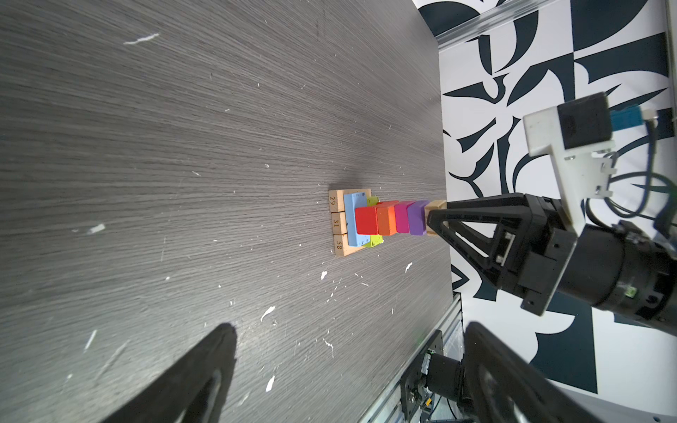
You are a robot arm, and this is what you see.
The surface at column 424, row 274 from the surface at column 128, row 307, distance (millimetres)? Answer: It's about 486 millimetres.
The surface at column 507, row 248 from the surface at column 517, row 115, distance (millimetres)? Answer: It's about 608 millimetres.
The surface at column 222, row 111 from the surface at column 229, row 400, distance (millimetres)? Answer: It's about 218 millimetres.
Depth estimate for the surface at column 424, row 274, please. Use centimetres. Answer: It's 51.4 centimetres away.
